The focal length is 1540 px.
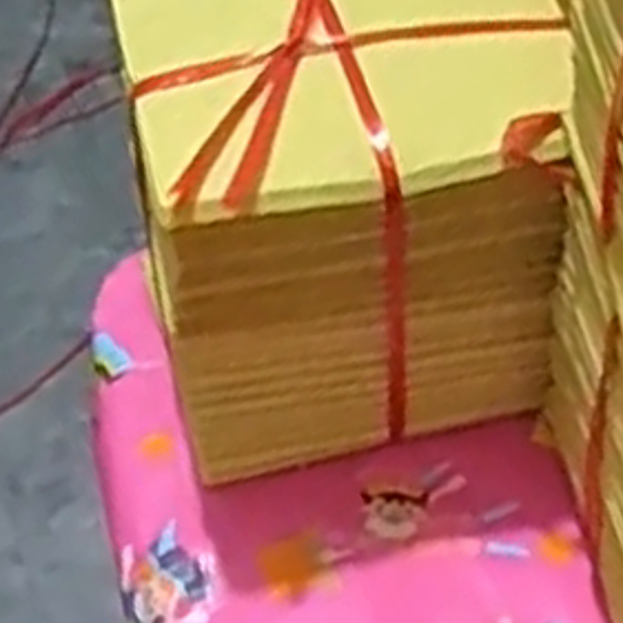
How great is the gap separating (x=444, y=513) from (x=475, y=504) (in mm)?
14

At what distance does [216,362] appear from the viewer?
52.2 cm

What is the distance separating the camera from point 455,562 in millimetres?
544

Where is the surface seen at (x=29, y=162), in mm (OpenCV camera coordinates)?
(-318, -168, 1756)

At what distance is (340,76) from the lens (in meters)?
0.517

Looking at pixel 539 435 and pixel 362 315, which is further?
pixel 539 435

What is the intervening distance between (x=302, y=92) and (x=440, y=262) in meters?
0.073

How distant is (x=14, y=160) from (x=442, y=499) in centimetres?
129.9

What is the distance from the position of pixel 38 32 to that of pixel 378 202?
1.505m

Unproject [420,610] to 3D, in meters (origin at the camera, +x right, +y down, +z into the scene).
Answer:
(0.038, 0.106, 0.542)

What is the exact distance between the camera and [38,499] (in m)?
1.482

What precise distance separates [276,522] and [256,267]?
0.379 feet

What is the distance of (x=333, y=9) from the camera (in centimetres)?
52.3

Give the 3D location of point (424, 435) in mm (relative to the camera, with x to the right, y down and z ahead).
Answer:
(42, 47, 575)

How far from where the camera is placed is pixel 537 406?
572mm

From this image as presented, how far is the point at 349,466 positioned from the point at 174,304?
10.9 cm

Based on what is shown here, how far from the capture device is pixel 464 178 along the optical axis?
0.480 m

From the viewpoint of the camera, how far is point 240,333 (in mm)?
514

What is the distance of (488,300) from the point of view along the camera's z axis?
1.719 ft
